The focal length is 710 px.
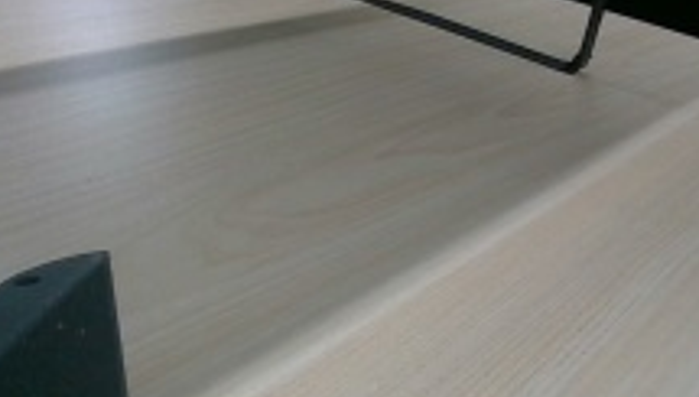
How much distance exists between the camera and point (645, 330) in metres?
0.233

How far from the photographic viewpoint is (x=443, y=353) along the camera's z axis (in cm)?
21.3

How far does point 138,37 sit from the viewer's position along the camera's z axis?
0.429 m

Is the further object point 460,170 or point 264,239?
point 460,170

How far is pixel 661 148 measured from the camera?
0.370 metres

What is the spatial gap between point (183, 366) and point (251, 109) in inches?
7.10

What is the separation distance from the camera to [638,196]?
1.044 feet

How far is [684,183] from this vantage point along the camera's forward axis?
13.17 inches

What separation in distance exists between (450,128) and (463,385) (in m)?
0.184

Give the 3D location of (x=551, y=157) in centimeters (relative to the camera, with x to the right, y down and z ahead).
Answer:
(10.0, -2.0, 34.4)

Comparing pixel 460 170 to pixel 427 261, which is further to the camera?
pixel 460 170

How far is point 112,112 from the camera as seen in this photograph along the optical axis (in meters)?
0.335

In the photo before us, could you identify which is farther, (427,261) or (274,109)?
(274,109)

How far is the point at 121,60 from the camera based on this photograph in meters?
0.392

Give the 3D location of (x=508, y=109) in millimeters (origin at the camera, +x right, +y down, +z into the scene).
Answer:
(89, -50, 391)

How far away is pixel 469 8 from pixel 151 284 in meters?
0.415

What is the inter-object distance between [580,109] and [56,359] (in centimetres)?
37.7

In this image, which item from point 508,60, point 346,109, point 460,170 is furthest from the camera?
point 508,60

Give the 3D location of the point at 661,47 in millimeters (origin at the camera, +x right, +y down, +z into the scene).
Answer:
(243, -117, 539)

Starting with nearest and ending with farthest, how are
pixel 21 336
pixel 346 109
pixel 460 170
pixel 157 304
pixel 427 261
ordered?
1. pixel 21 336
2. pixel 157 304
3. pixel 427 261
4. pixel 460 170
5. pixel 346 109

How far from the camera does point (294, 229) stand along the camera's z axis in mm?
265

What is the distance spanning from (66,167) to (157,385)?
13.0 centimetres

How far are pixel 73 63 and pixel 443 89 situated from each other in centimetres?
20.1
